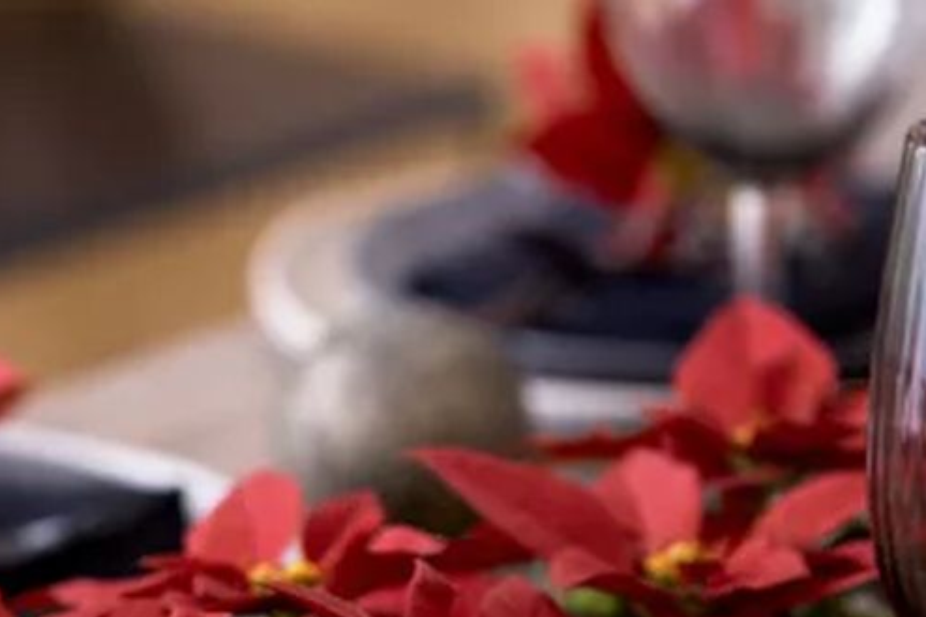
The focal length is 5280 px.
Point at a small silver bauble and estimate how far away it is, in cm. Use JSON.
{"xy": [402, 406], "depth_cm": 147.2}
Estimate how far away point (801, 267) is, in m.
1.744
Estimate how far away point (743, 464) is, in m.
1.346
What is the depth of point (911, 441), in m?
1.161
